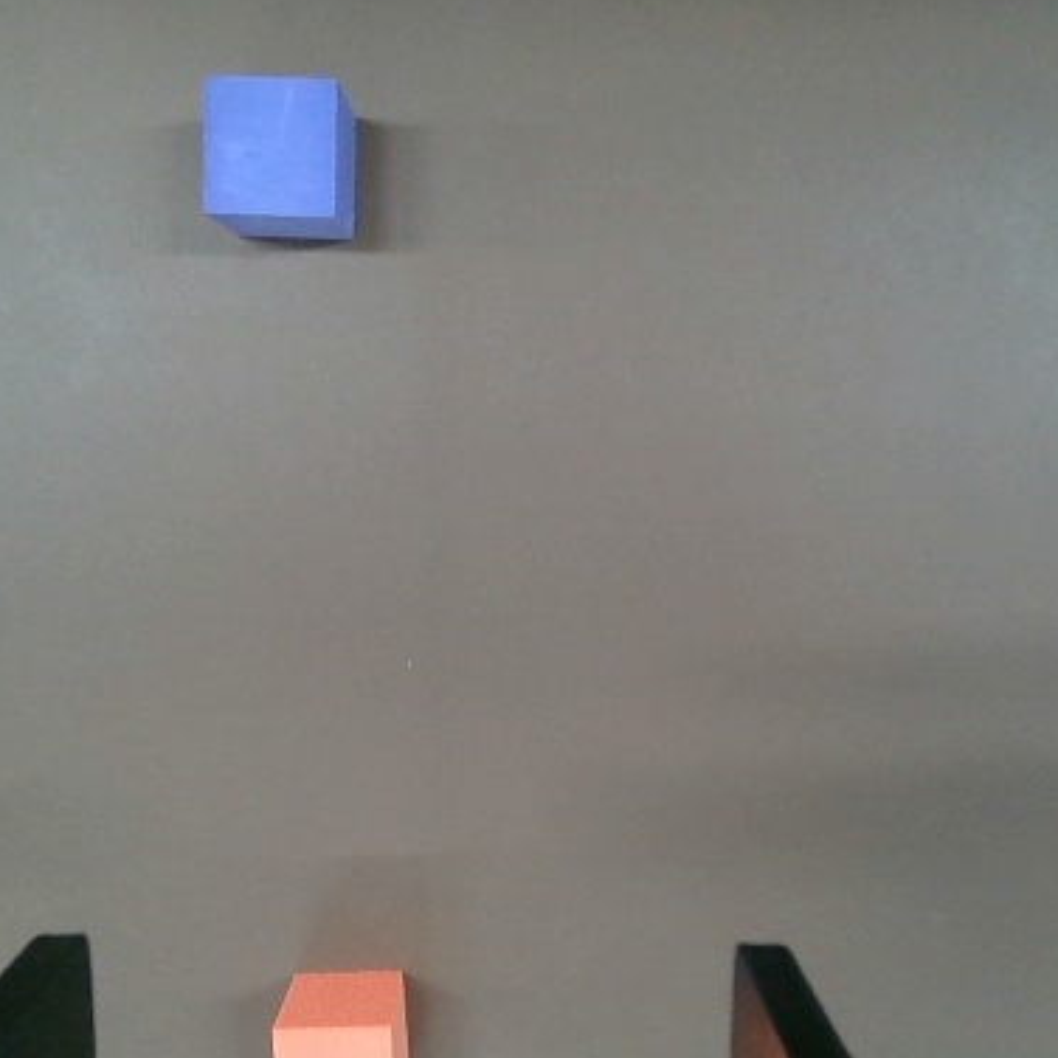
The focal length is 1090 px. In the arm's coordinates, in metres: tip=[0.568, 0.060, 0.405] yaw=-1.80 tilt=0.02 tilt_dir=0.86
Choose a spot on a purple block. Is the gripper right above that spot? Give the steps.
Purple block: pixel (277, 156)
Where the gripper would land: (480, 600)
Offset right in the image ≈ -0.084 m
Offset up in the image ≈ 0.206 m
Image right, in the arm's axes = (cos(yaw), sin(yaw)) = (cos(-1.80), sin(-1.80)) = (-0.227, -0.974)
Image up, in the arm's axes = (-sin(yaw), cos(yaw)) = (0.974, -0.227)
Move = offset right × image right + offset up × image up = -0.084 × (-0.227, -0.974) + 0.206 × (0.974, -0.227) = (0.220, 0.035) m
New position = tip + move = (0.568, 0.060) + (0.220, 0.035) = (0.788, 0.095) m
Distance to move = √(0.220² + 0.035²) = 0.223 m
Lined up (within 0.02 m)? 0.223 ≥ 0.02, so no
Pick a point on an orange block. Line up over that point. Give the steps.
Orange block: pixel (341, 1053)
Where the gripper would land: (480, 600)
Offset right in the image ≈ -0.073 m
Offset up in the image ≈ -0.220 m
Image right, in the arm's axes = (cos(yaw), sin(yaw)) = (cos(-1.80), sin(-1.80)) = (-0.227, -0.974)
Image up, in the arm's axes = (-sin(yaw), cos(yaw)) = (0.974, -0.227)
Move = offset right × image right + offset up × image up = -0.073 × (-0.227, -0.974) + (-0.220) × (0.974, -0.227) = (-0.198, 0.121) m
New position = tip + move = (0.568, 0.060) + (-0.198, 0.121) = (0.370, 0.181) m
Distance to move = √((-0.198)² + 0.121²) = 0.232 m
Lined up before the move (within 0.02 m)? 0.232 ≥ 0.02, so no
